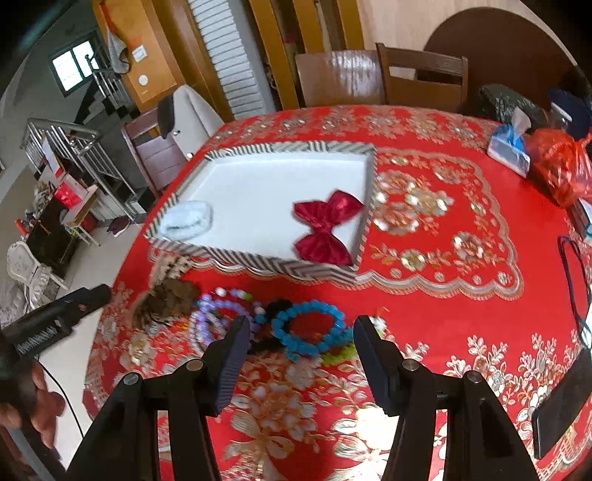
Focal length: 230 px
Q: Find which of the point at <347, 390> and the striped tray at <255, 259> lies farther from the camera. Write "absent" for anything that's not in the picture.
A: The striped tray at <255, 259>.
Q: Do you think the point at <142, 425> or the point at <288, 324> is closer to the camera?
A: The point at <142, 425>.
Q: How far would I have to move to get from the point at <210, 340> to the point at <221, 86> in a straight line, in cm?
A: 117.8 centimeters.
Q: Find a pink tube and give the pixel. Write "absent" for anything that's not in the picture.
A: absent
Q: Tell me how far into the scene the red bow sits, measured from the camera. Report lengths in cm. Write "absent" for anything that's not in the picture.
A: 25.6 centimeters.
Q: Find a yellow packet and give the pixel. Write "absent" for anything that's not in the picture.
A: absent
